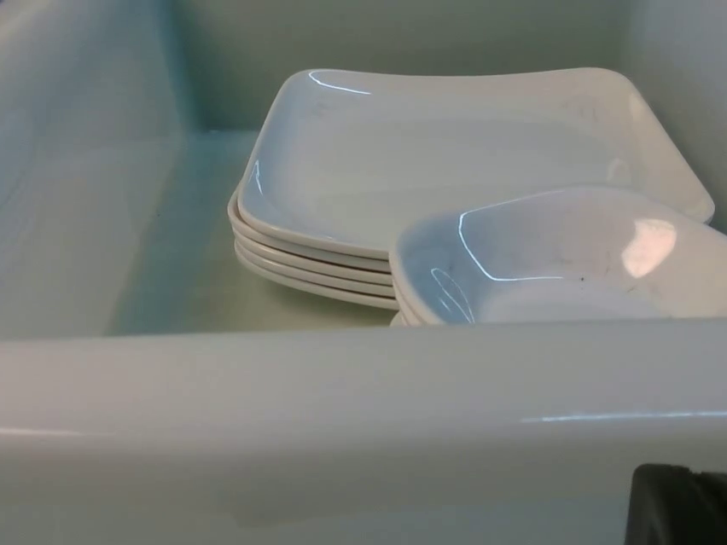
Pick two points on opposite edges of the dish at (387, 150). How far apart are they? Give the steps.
Physical span ≈ 23.9 cm
Edge pixels: (248, 165), (685, 162)
Span in the image = √((685 − 248)² + (165 − 162)²) = 437 px
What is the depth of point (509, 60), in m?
0.579
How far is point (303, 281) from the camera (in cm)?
36.9
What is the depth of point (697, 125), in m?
0.472
